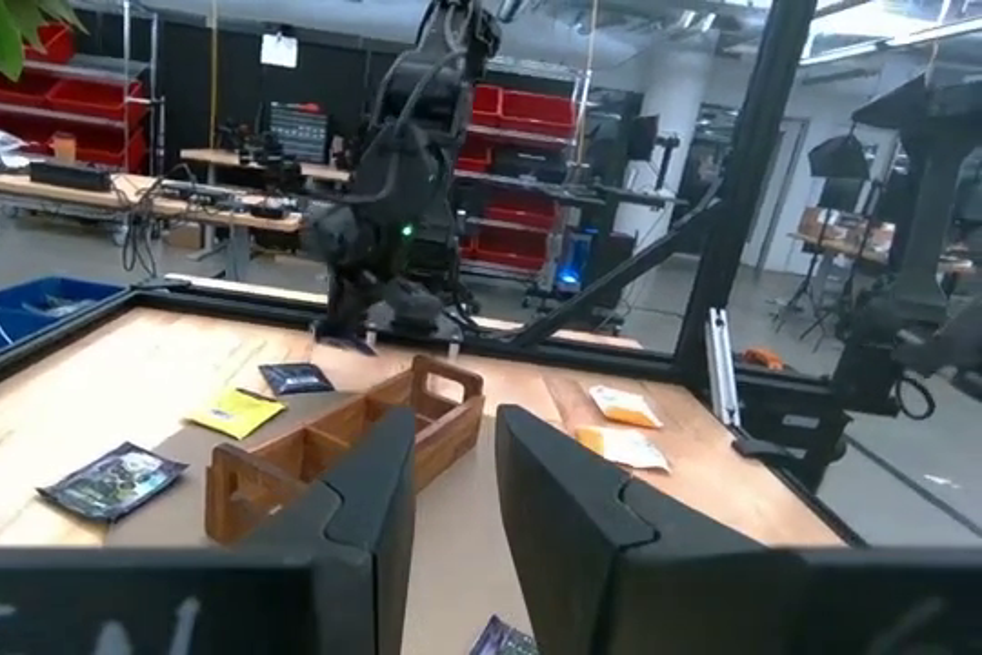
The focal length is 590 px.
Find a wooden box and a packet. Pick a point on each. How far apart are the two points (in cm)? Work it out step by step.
Wooden box: pixel (260, 479), depth: about 33.5 cm
Packet: pixel (624, 408), depth: about 65.6 cm
Offset across the image: about 32.7 cm
Depth offset = 65.6 - 33.5 = 32.1 cm
Straight-line distance = sqrt(offset across the image^2 + depth offset^2) = sqrt(32.7^2 + 32.1^2) = 45.8 cm
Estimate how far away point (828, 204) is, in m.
4.063
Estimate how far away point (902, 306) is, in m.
0.714
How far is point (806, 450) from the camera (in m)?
0.768
